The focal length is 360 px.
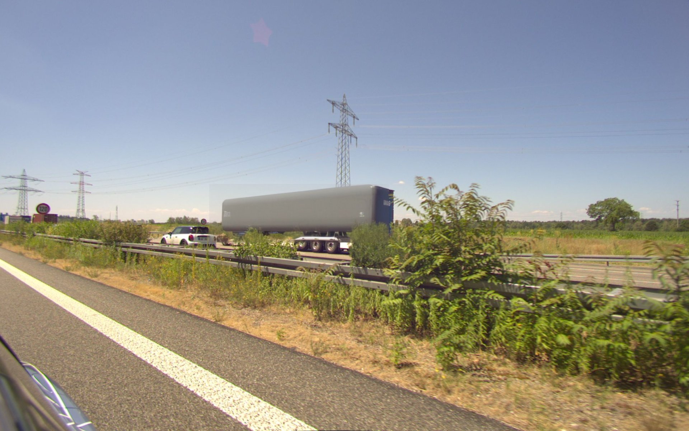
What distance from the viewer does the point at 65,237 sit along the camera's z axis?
17849 millimetres

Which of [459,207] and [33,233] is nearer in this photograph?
[459,207]

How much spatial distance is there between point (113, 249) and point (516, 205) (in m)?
13.7

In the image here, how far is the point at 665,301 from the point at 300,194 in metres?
21.7

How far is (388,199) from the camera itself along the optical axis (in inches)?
767

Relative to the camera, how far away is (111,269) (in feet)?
36.0

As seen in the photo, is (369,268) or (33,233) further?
(33,233)

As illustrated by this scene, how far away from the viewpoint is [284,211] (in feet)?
82.4

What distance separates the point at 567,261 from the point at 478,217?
1100mm

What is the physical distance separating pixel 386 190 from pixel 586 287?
15.7 m

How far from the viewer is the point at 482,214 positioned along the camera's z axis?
434cm

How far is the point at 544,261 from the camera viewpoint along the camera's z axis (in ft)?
11.8

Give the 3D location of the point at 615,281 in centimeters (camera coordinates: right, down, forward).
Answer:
(306, 72, 397)

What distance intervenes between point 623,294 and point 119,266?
12524mm

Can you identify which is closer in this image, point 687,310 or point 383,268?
point 687,310

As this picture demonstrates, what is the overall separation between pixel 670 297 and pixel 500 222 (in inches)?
62.6

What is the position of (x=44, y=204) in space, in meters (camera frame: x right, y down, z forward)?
(-19.89, -0.62, 24.19)

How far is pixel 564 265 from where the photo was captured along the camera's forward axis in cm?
352

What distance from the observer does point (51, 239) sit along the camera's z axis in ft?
63.2

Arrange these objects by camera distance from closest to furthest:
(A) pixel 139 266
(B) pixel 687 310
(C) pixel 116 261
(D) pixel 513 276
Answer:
1. (B) pixel 687 310
2. (D) pixel 513 276
3. (A) pixel 139 266
4. (C) pixel 116 261

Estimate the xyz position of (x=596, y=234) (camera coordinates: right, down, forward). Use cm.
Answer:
(2168, 165, 3018)

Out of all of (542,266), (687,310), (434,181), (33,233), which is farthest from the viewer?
(33,233)

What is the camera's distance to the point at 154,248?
10703mm
